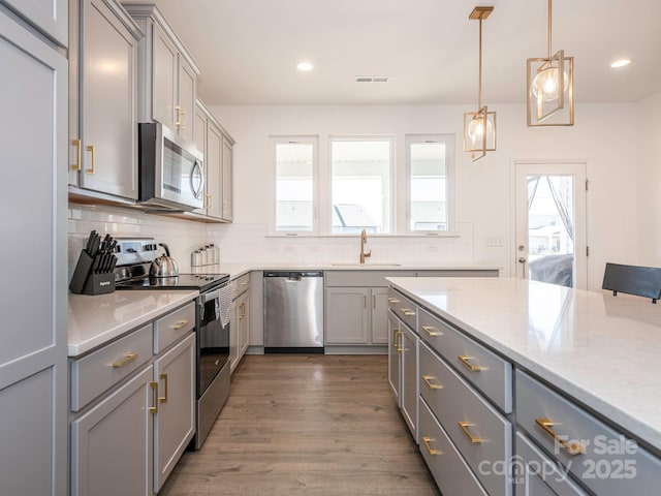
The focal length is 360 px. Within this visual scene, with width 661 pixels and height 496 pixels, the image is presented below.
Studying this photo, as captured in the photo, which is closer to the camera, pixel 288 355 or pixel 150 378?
pixel 150 378

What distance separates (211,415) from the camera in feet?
7.06

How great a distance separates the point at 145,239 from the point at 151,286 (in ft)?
2.75

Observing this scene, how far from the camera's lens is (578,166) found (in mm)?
4297

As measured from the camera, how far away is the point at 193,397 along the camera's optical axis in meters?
1.90

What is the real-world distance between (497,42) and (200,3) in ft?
7.54

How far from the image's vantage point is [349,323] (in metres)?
3.69

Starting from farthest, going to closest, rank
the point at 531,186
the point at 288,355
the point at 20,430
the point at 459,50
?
the point at 531,186
the point at 288,355
the point at 459,50
the point at 20,430

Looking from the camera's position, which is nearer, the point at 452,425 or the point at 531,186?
the point at 452,425

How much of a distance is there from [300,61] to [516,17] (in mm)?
1726

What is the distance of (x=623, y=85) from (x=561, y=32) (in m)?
1.62

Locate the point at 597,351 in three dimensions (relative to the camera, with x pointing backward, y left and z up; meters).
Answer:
(-0.86, -0.63, -0.25)

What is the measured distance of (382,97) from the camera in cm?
404

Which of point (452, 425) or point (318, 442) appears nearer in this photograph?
point (452, 425)

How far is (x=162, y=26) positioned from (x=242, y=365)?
270cm

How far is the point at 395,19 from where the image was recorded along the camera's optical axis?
8.56 ft

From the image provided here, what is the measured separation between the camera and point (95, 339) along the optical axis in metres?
1.04

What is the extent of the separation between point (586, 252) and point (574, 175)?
930 mm

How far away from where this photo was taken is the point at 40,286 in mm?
877

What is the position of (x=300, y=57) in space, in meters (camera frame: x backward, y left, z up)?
(-3.14, 0.26, 1.65)

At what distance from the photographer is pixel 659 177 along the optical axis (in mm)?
3990

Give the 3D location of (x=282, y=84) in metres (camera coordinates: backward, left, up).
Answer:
(-3.67, 0.49, 1.66)

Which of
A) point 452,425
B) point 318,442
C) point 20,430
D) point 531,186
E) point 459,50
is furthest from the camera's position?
point 531,186
